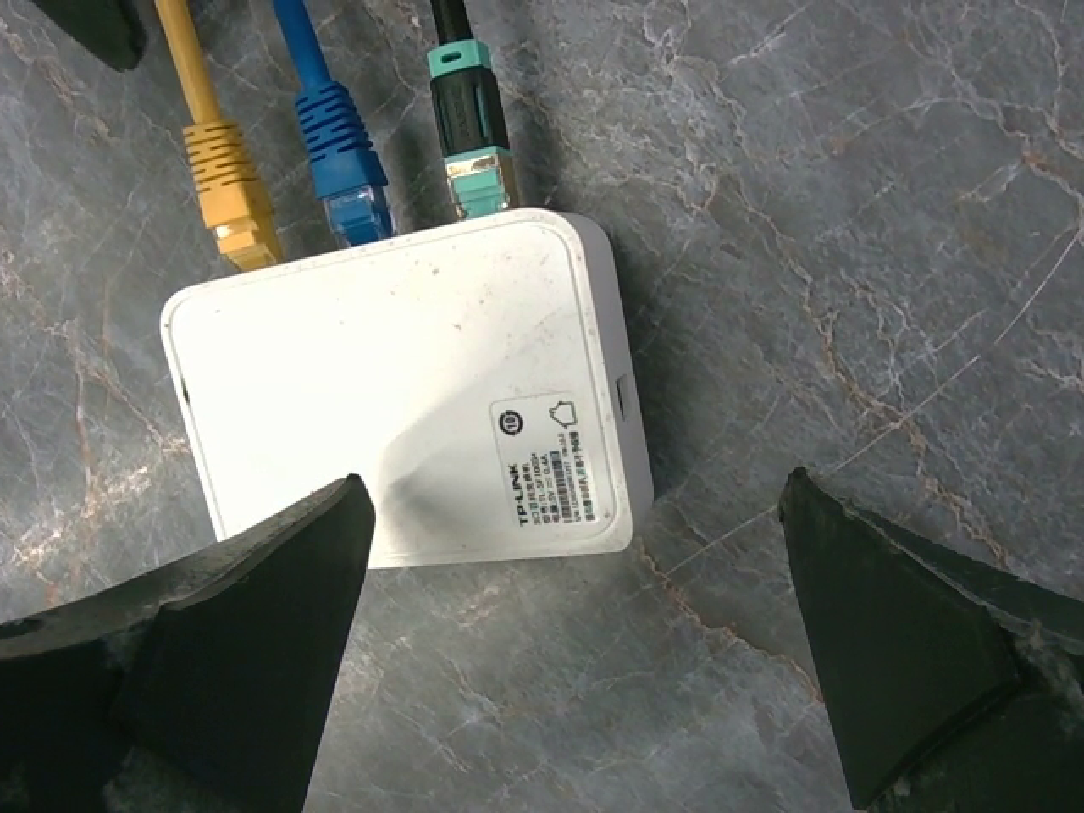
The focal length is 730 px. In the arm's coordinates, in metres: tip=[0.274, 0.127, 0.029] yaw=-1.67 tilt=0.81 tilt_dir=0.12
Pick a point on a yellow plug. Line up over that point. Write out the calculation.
Yellow plug: at (234, 202)
Going straight down, the gripper lands at: (574, 491)
Gap right in the image ≈ -0.077 m
Gap up in the image ≈ 0.061 m
Image right, in the arm's axes = (cos(yaw), sin(yaw)) = (cos(-1.67), sin(-1.67)) = (-0.099, -0.995)
Image up, in the arm's axes = (-sin(yaw), cos(yaw)) = (0.995, -0.099)
Move = gap right · image right + gap up · image up = -0.077 · (-0.099, -0.995) + 0.061 · (0.995, -0.099) = (0.068, 0.071) m
New position = tip + move = (0.274, 0.127) + (0.068, 0.071) = (0.342, 0.198) m
Length of the move = √(0.068² + 0.071²) = 0.098 m
Already lined up (within 0.02 m)? 0.098 ≥ 0.02, so no
